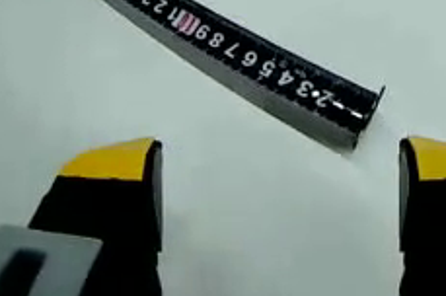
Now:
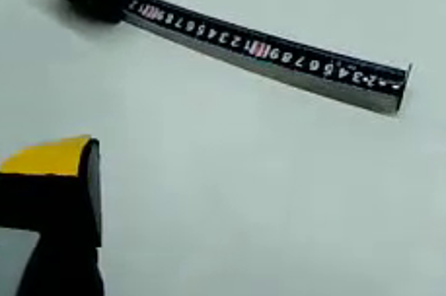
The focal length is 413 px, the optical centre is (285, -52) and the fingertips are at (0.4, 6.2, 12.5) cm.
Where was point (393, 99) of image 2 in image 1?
[346, 130]
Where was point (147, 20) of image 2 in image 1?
out of view
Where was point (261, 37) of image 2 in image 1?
[192, 7]
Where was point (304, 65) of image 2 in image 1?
[236, 55]
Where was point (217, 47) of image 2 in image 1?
[137, 10]
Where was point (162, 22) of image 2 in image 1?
out of view
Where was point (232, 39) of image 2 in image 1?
[157, 3]
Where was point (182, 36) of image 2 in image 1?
out of view
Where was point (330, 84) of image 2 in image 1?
[263, 88]
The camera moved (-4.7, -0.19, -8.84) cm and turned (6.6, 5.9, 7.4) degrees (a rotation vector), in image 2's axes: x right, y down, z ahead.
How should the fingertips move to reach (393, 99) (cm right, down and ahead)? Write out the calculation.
Same point in image 1: (346, 130)
Lens distortion: noticeable, but triangulation still works here
With the camera's turn undone = (346, 130) rotated by (-6.6, -5.9, -7.4) degrees = (332, 180)
Disparity in y = 180 - 99 = 81 px
Pixels from centre = 180 - (-52) = 232 px
Depth = (focal length * move down - pixels from centre * move ahead) / disparity = (413 * (-0.19) - 232 * (-8.84)) / 81 = (-78.47 - (-2050.88)) / 81 = 1972.41 / 81 = 24.4 cm
Right of the camera ~ 6.8 cm
Down from the camera ~ 9.5 cm
From the fingertips = (right, down, depth) - fingertips = (6.8, 9.5, 24.4) - (0.4, 6.2, 12.5) = (6.4, 3.3, 11.9) cm
Between the fingers? no
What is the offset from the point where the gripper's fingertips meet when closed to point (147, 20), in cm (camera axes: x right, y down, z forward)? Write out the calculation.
Same point in image 1: out of view, so can't triangulate
Depth by eye ~ 31.4 cm
Right of the camera ~ -11.1 cm
Down from the camera ~ 5.7 cm
From the fingertips = (right, down, depth) - fingertips = (-11.1, 5.7, 31.4) - (0.4, 6.2, 12.5) = (-11.5, -0.5, 18.9) cm
Between the fingers? no
